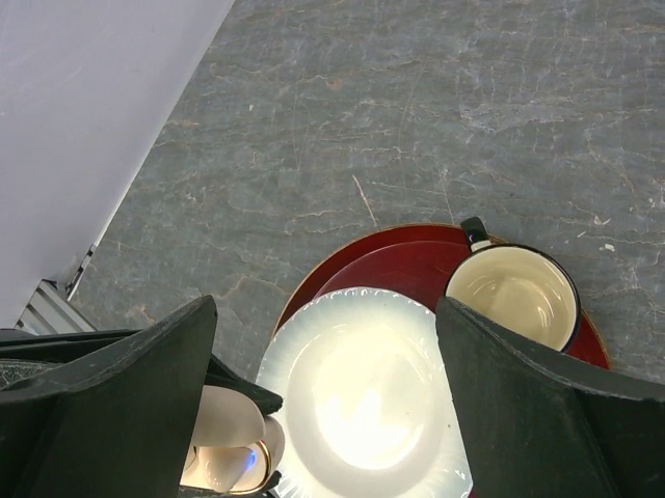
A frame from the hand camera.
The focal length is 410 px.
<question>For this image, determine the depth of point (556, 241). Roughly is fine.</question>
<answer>Its depth is about 14 inches.</answer>
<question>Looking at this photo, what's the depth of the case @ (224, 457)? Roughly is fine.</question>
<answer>The case @ (224, 457) sits about 5 inches away.</answer>
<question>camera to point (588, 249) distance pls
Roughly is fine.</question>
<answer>Around 14 inches.</answer>
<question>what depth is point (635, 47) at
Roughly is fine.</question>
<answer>15 inches or so.</answer>
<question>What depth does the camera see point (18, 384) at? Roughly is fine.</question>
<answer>Depth: 3 inches.</answer>
